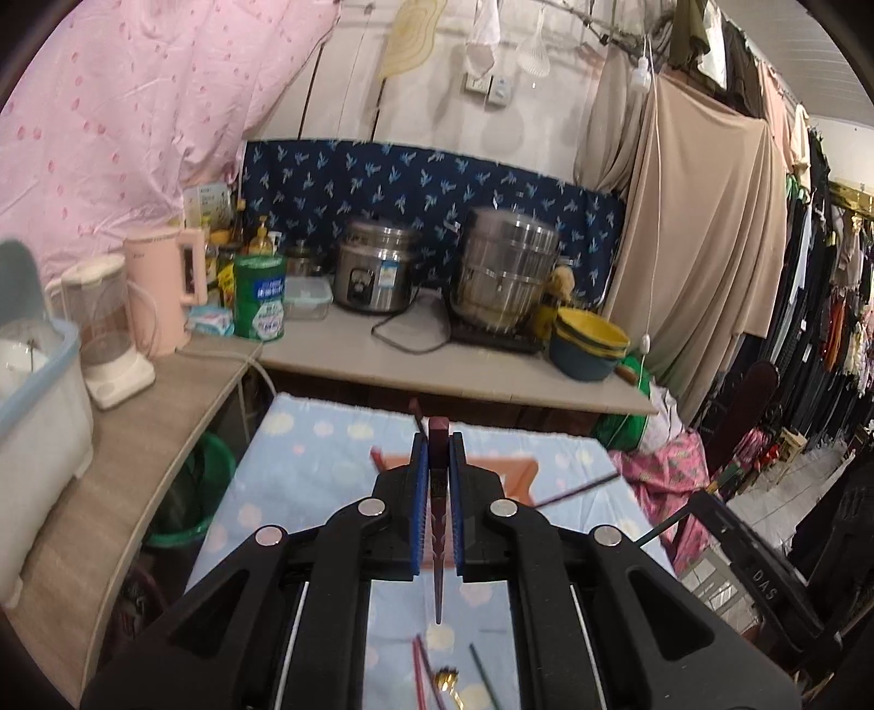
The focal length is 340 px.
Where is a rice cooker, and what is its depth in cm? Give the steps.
Pixel: (377, 273)
Opposite edges: (370, 314), (378, 221)
Size in pixels = √((378 − 370)² + (314 − 221)²) = 93 px
Actual size ≈ 26.5 cm
Depth = focal length × actual size ÷ size in pixels = 340 × 26.5 ÷ 93 = 96.9 cm
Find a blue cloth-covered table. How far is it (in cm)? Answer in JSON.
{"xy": [306, 492], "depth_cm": 41.5}
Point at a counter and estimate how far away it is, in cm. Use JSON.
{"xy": [437, 372], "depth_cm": 76.7}
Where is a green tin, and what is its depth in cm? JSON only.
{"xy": [260, 298], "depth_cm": 64.8}
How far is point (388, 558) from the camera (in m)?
0.064
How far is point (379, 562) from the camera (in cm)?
6.4
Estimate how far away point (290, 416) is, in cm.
54.5
